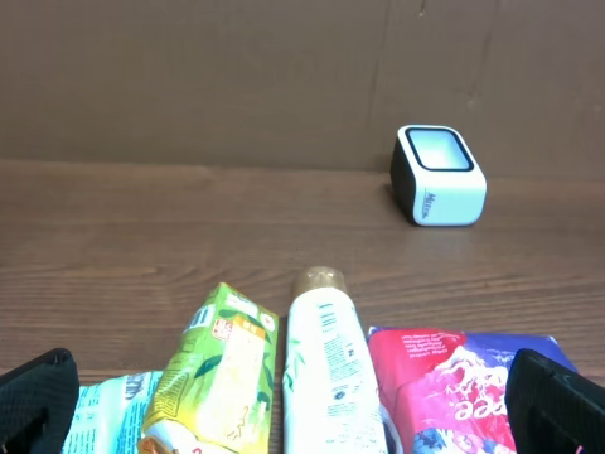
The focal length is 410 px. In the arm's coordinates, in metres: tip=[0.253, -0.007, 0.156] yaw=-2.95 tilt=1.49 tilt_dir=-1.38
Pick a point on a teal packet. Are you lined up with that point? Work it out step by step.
Teal packet: at (109, 410)
Where the gripper would land if lowered vertically: below the picture
Gap right in the picture ~ -0.091 m
Gap up in the picture ~ 0.085 m
Picture right, in the arm's axes = (cos(yaw), sin(yaw)) = (cos(-2.95), sin(-2.95)) = (-0.982, -0.190)
Picture up, in the arm's axes = (-sin(yaw), cos(yaw)) = (0.190, -0.982)
Move = gap right * picture right + gap up * picture up = -0.091 * (-0.982, -0.190) + 0.085 * (0.190, -0.982) = (0.106, -0.066) m
Goal = tip + move = (0.253, -0.007) + (0.106, -0.066) = (0.359, -0.073) m
Distance to move = sqrt(0.106**2 + (-0.066)**2) = 0.125 m
Lined up (within 0.02 m)? 0.125 >= 0.02, so no
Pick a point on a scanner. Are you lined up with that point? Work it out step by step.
Scanner: at (437, 174)
Where the gripper would land if lowered vertically: below the picture
Gap right in the picture ~ 0.186 m
Gap up in the picture ~ 0.382 m
Picture right, in the arm's axes = (cos(yaw), sin(yaw)) = (cos(-2.95), sin(-2.95)) = (-0.982, -0.190)
Picture up, in the arm's axes = (-sin(yaw), cos(yaw)) = (0.190, -0.982)
Move = gap right * picture right + gap up * picture up = 0.186 * (-0.982, -0.190) + 0.382 * (0.190, -0.982) = (-0.110, -0.410) m
Goal = tip + move = (0.253, -0.007) + (-0.110, -0.410) = (0.143, -0.417) m
Distance to move = sqrt((-0.110)**2 + (-0.410)**2) = 0.424 m
Lined up (within 0.02 m)? 0.424 >= 0.02, so no
